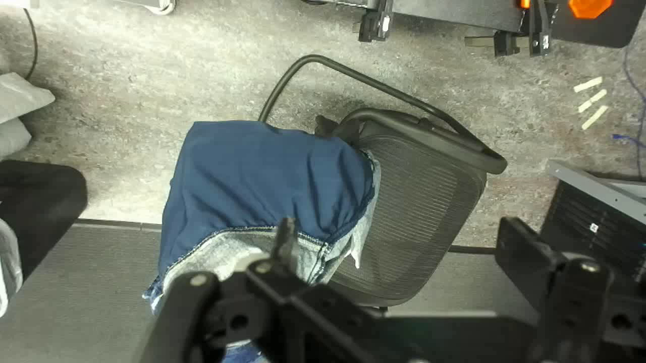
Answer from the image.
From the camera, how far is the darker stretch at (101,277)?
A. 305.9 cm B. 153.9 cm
B
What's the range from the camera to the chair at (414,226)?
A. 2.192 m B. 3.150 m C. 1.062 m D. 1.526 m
C
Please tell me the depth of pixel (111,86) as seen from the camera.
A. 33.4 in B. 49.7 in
B
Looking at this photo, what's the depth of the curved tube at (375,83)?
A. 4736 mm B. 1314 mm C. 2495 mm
B
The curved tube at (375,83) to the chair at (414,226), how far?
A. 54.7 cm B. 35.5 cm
A
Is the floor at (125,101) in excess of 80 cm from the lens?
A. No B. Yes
B
